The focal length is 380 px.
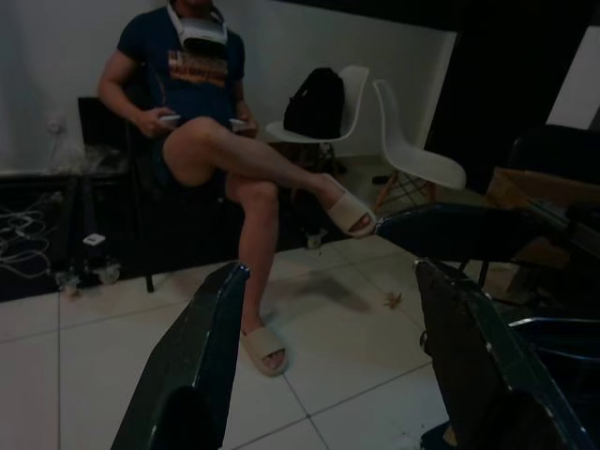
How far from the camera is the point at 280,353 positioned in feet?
3.452

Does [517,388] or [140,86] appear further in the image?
[140,86]

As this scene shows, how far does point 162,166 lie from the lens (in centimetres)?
112.4

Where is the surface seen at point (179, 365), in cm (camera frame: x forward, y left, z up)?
(7.0, 2.3, -2.6)

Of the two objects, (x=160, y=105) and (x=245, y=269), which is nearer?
(x=245, y=269)

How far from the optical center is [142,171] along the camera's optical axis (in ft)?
3.943

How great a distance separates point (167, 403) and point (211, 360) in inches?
0.47

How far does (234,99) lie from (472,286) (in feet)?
4.669

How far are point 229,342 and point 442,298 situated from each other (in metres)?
0.051

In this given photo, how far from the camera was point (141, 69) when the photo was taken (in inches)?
47.33

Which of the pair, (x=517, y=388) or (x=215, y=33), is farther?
(x=215, y=33)

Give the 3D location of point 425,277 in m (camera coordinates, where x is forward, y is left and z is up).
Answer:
(0.102, -0.032, -0.015)

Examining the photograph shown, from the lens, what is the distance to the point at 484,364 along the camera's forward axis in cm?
7.3

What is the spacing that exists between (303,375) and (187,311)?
104.6 centimetres

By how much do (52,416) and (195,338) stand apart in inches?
41.43

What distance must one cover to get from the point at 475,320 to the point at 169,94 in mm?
1253

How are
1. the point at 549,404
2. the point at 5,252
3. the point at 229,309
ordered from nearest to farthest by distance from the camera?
the point at 549,404, the point at 229,309, the point at 5,252

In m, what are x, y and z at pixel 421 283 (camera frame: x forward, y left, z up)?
(0.105, -0.032, -0.017)

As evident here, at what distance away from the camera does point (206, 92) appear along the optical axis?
1.212m

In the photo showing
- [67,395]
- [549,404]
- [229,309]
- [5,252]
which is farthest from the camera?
[5,252]

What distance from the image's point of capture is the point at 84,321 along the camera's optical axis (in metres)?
1.116

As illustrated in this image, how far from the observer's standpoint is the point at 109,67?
1.185 m

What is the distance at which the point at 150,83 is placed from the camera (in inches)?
47.09
